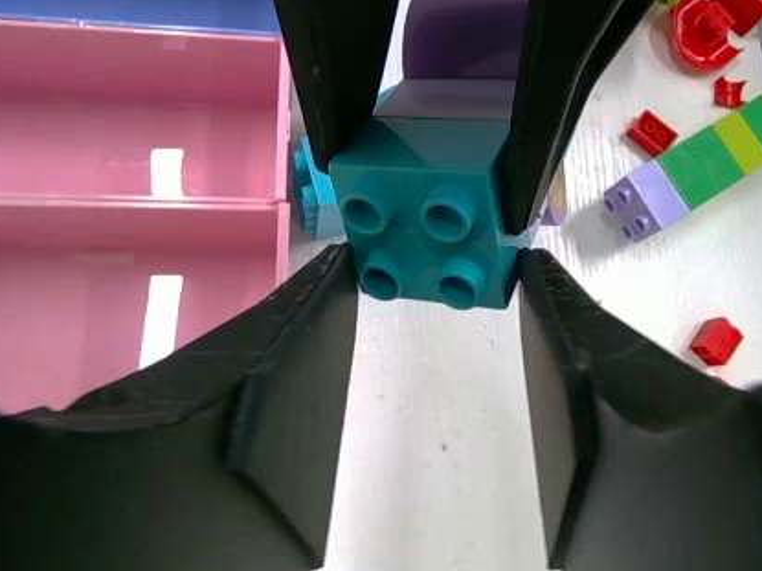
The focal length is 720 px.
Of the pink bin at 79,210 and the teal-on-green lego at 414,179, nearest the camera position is the teal-on-green lego.
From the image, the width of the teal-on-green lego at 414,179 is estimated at 0.030 m.
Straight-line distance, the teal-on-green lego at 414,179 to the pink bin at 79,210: 0.203 m.
